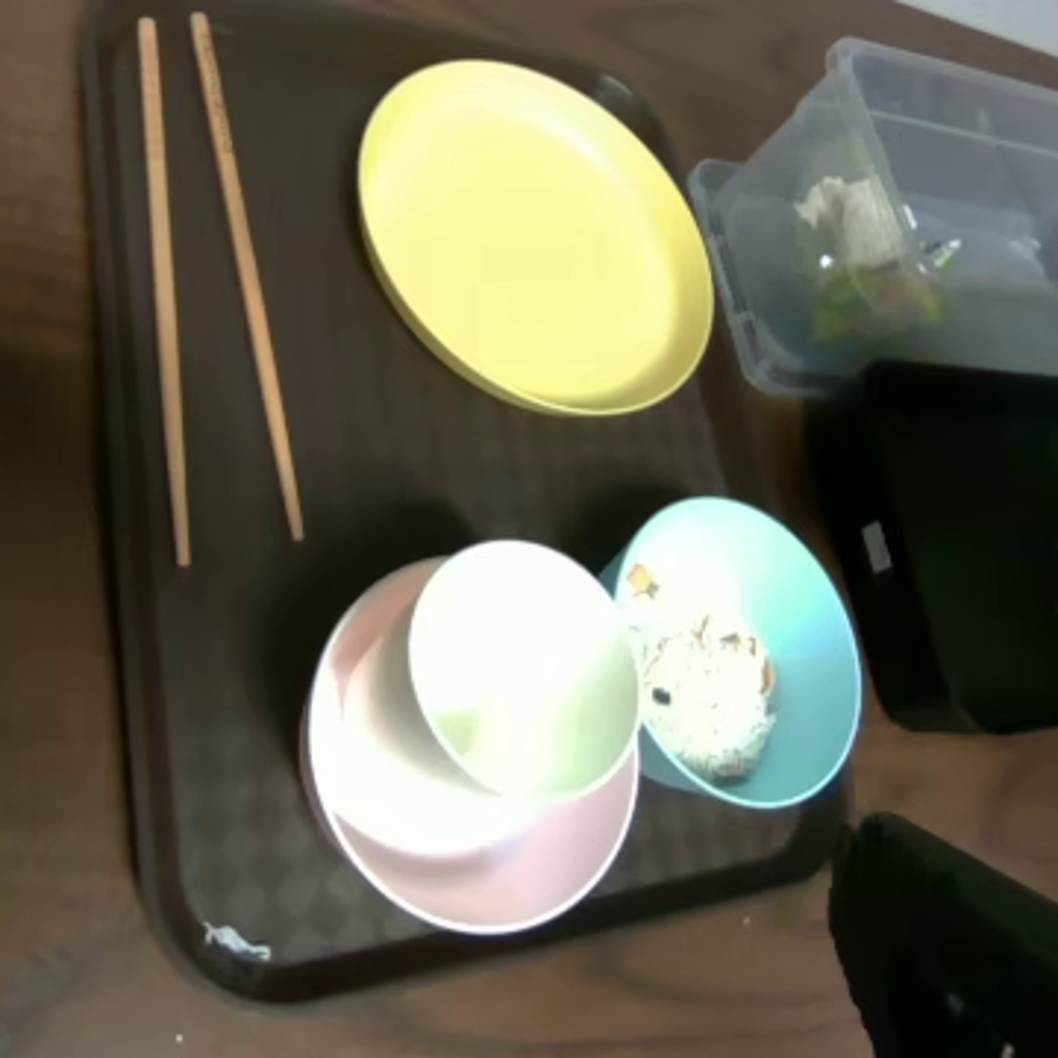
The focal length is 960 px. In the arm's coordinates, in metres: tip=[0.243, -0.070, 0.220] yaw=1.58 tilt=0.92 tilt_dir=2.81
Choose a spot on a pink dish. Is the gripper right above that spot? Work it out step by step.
Pink dish: pixel (492, 886)
Spot straight below the gripper: (82, 901)
Gap right in the picture ≈ 0.123 m
Gap up in the picture ≈ 0.007 m
Picture right, in the arm's axes = (cos(yaw), sin(yaw)) = (cos(1.58), sin(1.58)) = (-0.009, 1.000)
Picture up, in the arm's axes = (-sin(yaw), cos(yaw)) = (-1.000, -0.009)
Move = gap right × picture right + gap up × picture up = 0.123 × (-0.009, 1.000) + 0.007 × (-1.000, -0.009) = (-0.008, 0.123) m
Goal = tip + move = (0.243, -0.070) + (-0.008, 0.123) = (0.235, 0.053) m
Length of the move = √((-0.008)² + 0.123²) = 0.123 m
Lined up (within 0.02 m)? 0.123 ≥ 0.02, so no
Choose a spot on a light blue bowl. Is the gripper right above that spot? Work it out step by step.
Light blue bowl: pixel (715, 548)
Spot straight below the gripper: (82, 901)
Gap right in the picture ≈ 0.238 m
Gap up in the picture ≈ 0.146 m
Picture right, in the arm's axes = (cos(yaw), sin(yaw)) = (cos(1.58), sin(1.58)) = (-0.009, 1.000)
Picture up, in the arm's axes = (-sin(yaw), cos(yaw)) = (-1.000, -0.009)
Move = gap right × picture right + gap up × picture up = 0.238 × (-0.009, 1.000) + 0.146 × (-1.000, -0.009) = (-0.148, 0.237) m
Goal = tip + move = (0.243, -0.070) + (-0.148, 0.237) = (0.095, 0.167) m
Length of the move = √((-0.148)² + 0.237²) = 0.279 m
Lined up (within 0.02 m)? 0.279 ≥ 0.02, so no
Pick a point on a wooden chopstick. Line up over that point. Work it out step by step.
Wooden chopstick: pixel (257, 324)
Spot straight below the gripper: (82, 901)
Gap right in the picture ≈ 0.037 m
Gap up in the picture ≈ 0.212 m
Picture right, in the arm's axes = (cos(yaw), sin(yaw)) = (cos(1.58), sin(1.58)) = (-0.009, 1.000)
Picture up, in the arm's axes = (-sin(yaw), cos(yaw)) = (-1.000, -0.009)
Move = gap right × picture right + gap up × picture up = 0.037 × (-0.009, 1.000) + 0.212 × (-1.000, -0.009) = (-0.212, 0.035) m
Goal = tip + move = (0.243, -0.070) + (-0.212, 0.035) = (0.031, -0.035) m
Length of the move = √((-0.212)² + 0.035²) = 0.215 m
Lined up to begin with (within 0.02 m)? 0.215 ≥ 0.02, so no
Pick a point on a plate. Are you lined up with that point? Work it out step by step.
Plate: pixel (533, 230)
Spot straight below the gripper: (82, 901)
Gap right in the picture ≈ 0.165 m
Gap up in the picture ≈ 0.299 m
Picture right, in the arm's axes = (cos(yaw), sin(yaw)) = (cos(1.58), sin(1.58)) = (-0.009, 1.000)
Picture up, in the arm's axes = (-sin(yaw), cos(yaw)) = (-1.000, -0.009)
Move = gap right × picture right + gap up × picture up = 0.165 × (-0.009, 1.000) + 0.299 × (-1.000, -0.009) = (-0.300, 0.162) m
Goal = tip + move = (0.243, -0.070) + (-0.300, 0.162) = (-0.057, 0.092) m
Length of the move = √((-0.300)² + 0.162²) = 0.341 m
Lined up (within 0.02 m)? 0.341 ≥ 0.02, so no
